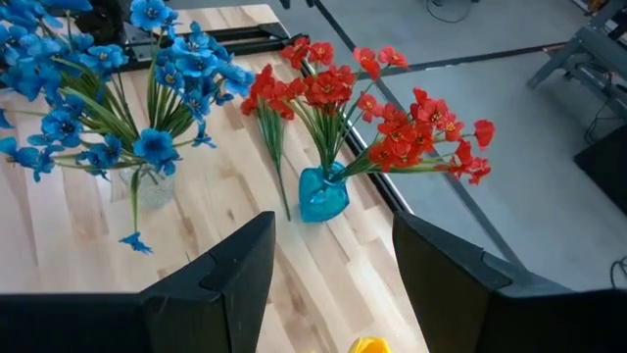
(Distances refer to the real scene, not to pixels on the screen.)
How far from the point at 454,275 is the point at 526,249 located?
2023 millimetres

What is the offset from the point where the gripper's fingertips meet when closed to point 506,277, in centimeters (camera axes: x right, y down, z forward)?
(2.8, 0.2, -4.6)

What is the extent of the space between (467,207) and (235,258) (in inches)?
75.74

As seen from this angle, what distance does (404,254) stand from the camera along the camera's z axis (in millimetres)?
97

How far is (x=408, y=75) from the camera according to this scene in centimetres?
229.7

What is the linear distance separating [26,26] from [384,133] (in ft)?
1.111

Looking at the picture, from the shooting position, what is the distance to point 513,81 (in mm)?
2588

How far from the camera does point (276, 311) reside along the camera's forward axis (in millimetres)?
464

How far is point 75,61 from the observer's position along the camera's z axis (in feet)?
1.034

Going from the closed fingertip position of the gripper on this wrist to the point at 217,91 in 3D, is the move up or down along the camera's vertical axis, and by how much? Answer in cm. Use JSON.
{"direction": "up", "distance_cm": 10.2}

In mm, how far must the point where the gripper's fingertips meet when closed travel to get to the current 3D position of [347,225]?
466

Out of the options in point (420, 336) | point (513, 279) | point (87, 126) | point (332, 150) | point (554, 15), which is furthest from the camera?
point (554, 15)

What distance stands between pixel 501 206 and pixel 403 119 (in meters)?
1.798

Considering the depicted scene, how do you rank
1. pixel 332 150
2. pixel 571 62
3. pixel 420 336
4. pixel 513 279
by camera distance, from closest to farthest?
pixel 513 279
pixel 332 150
pixel 420 336
pixel 571 62

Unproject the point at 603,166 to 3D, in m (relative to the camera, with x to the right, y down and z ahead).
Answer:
(1.902, -0.047, 2.057)

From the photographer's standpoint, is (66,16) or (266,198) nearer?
(66,16)

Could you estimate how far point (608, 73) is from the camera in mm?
2235

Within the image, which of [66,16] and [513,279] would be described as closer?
[513,279]

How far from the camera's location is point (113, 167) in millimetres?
331

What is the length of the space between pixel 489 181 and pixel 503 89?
1.011 metres

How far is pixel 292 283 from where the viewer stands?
0.490m

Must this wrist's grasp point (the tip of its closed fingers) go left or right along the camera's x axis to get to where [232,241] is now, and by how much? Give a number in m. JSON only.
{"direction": "left", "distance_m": 0.031}

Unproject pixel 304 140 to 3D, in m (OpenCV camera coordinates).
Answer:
(-0.017, -0.066, 0.646)

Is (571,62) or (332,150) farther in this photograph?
(571,62)

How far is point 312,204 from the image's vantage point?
0.494m

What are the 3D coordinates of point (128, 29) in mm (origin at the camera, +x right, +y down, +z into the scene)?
(-361, -282, 621)

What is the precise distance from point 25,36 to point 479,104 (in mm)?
2546
